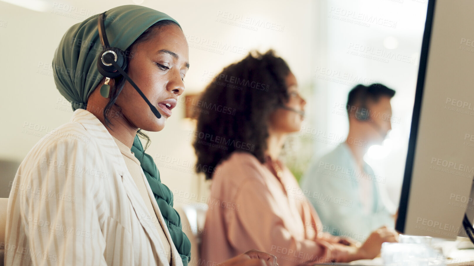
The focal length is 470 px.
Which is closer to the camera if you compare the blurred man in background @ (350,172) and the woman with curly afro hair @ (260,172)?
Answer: the woman with curly afro hair
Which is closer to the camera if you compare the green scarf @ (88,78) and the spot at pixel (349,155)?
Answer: the green scarf @ (88,78)
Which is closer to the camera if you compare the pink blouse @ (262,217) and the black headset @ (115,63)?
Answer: the black headset
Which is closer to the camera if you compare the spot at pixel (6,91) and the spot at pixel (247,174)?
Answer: the spot at pixel (247,174)
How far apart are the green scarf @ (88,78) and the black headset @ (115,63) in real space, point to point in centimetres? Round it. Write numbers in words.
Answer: seven centimetres
